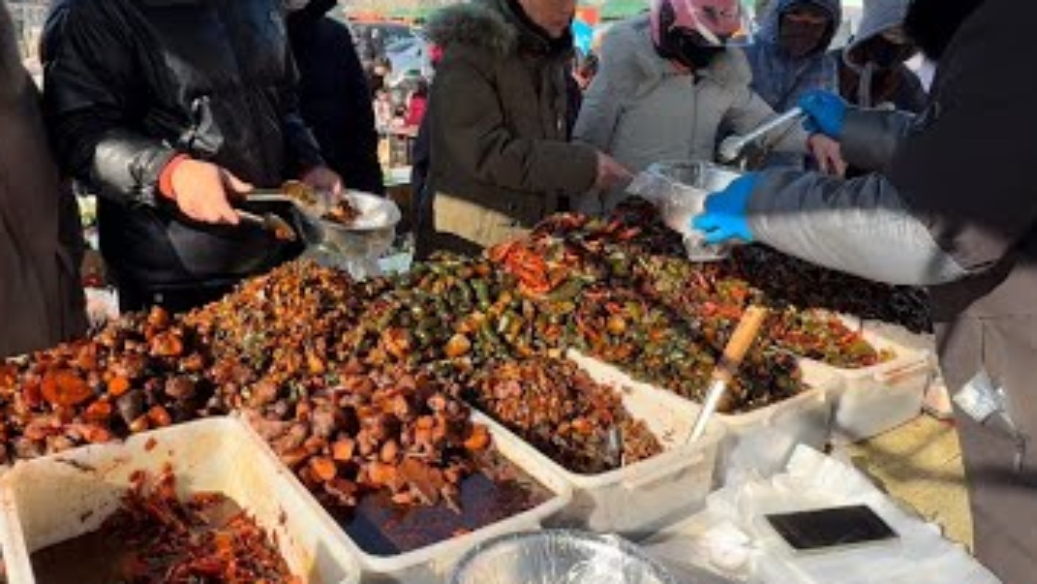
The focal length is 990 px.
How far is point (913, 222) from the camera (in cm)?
116.8
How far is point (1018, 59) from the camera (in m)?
1.09
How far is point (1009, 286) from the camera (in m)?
1.19
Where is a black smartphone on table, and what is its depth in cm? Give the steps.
Location: (832, 527)
Edges: (771, 527), (893, 530)
Size in the image = sqrt((893 - 771)^2 + (530 - 527)^2) = 122 px
True size ≈ 14.4 cm
Distance = focal length * true size / size in the image = 990 * 14.4 / 122 = 116.9 cm
